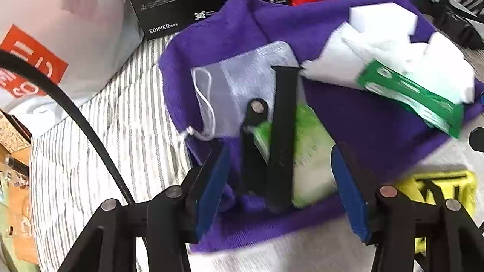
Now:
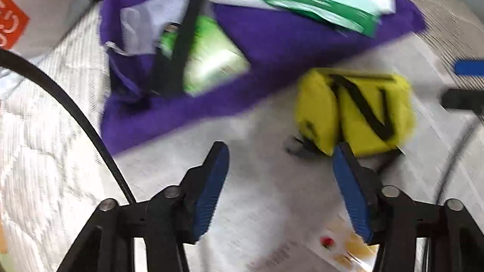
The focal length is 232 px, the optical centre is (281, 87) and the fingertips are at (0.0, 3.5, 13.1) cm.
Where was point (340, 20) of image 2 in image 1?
[432, 116]
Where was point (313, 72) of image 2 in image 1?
[411, 181]
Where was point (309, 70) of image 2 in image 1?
[407, 178]
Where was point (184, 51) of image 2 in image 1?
[283, 149]
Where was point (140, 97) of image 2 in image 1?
[234, 202]
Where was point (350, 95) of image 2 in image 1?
[433, 196]
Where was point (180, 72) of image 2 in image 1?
[289, 182]
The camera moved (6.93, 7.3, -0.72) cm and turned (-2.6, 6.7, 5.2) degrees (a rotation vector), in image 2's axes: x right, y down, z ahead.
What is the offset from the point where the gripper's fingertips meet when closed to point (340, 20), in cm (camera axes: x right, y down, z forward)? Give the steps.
In image 1: (432, 116)
Lens distortion: too large to triangulate
Depth by eye ≈ 21.3 cm
Right of the camera ≈ 5.7 cm
Down from the camera ≈ -6.6 cm
From the fingertips = (right, down, depth) − fingertips = (5.7, -6.6, 21.3) − (0.0, 3.5, 13.1) = (5.7, -10.1, 8.2) cm
Between the fingers? no
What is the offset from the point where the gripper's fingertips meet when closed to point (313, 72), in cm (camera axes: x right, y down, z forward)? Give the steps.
In image 1: (411, 181)
Lens distortion: too large to triangulate
Depth by eye ≈ 18.3 cm
Right of the camera = (x − centre x) × depth ÷ focal length = (313 − 281) × 18.3 ÷ 232 = 2.5 cm
Down from the camera = (y − centre y) × depth ÷ focal length = (72 − 87) × 18.3 ÷ 232 = -1.2 cm
From the fingertips = (right, down, depth) − fingertips = (2.5, -1.2, 18.3) − (0.0, 3.5, 13.1) = (2.5, -4.7, 5.2) cm
Between the fingers? no
